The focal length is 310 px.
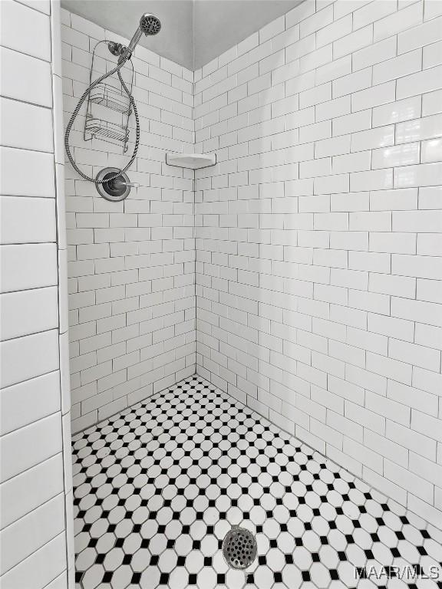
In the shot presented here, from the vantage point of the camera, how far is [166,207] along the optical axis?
1.94 metres

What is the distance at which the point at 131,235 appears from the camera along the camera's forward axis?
1.79m

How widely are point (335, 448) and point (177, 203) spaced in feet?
5.34

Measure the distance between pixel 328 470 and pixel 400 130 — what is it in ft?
4.74

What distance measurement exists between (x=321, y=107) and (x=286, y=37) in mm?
439

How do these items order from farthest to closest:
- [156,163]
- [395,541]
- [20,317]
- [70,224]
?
[156,163] > [70,224] > [395,541] > [20,317]

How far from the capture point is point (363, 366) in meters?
1.33

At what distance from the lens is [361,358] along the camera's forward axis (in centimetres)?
133

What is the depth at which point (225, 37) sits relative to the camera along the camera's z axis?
5.81 feet

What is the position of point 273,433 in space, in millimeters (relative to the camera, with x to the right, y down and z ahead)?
(284, 751, 1688)

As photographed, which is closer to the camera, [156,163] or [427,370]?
[427,370]

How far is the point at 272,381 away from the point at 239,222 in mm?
918

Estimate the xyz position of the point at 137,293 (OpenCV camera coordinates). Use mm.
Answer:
(-498, -7, 1871)

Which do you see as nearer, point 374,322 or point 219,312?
point 374,322

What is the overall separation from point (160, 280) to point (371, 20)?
5.12 ft

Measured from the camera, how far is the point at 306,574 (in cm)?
102

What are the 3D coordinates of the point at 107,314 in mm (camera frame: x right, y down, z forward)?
(-631, 113, 1744)

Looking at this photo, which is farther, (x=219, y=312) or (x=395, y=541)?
(x=219, y=312)

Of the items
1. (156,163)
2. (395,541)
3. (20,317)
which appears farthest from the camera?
(156,163)

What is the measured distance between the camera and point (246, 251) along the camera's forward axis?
179cm

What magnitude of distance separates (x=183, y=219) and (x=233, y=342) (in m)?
0.86

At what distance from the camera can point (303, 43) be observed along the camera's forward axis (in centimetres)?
141

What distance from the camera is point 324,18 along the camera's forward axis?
4.34 feet
